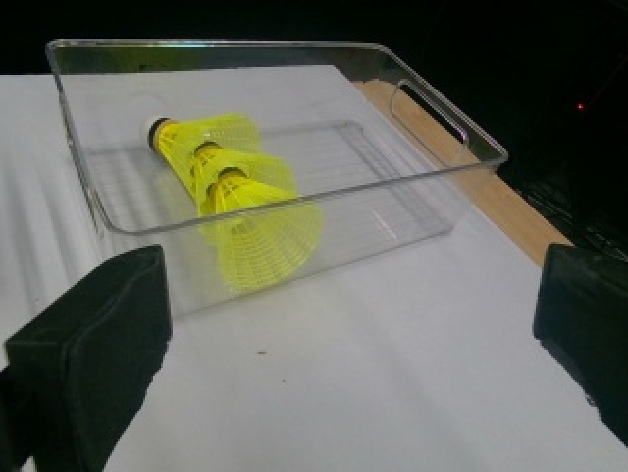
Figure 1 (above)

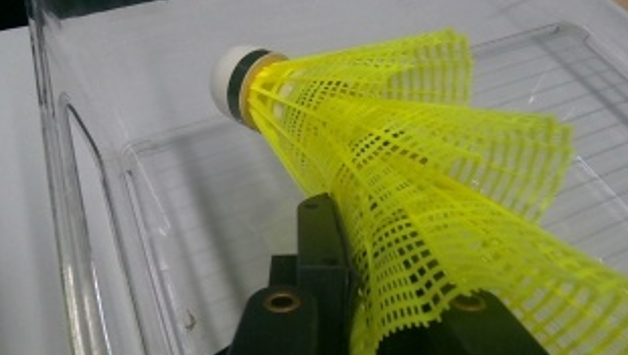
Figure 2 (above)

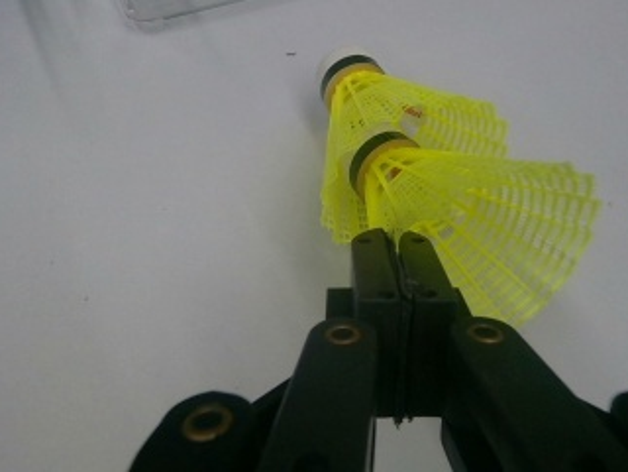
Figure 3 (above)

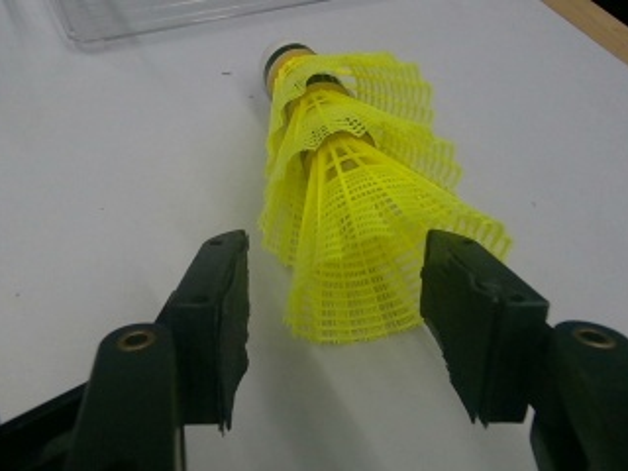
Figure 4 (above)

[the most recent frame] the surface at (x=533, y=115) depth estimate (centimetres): 23
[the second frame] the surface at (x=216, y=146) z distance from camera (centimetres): 19
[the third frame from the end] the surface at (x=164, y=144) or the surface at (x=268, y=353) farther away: surface at (x=164, y=144)
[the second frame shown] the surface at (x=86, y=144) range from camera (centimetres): 19
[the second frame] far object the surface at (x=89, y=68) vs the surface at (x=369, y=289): surface at (x=89, y=68)
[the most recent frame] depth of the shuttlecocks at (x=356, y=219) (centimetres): 11
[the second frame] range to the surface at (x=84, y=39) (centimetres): 23
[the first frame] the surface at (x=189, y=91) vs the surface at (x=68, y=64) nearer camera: surface at (x=68, y=64)
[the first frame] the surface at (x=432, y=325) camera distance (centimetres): 28
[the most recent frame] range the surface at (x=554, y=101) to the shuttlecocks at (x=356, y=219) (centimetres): 20
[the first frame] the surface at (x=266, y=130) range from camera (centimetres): 37
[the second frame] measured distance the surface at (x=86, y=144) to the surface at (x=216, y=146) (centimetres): 6
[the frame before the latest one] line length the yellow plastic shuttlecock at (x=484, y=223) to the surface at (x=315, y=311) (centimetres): 7
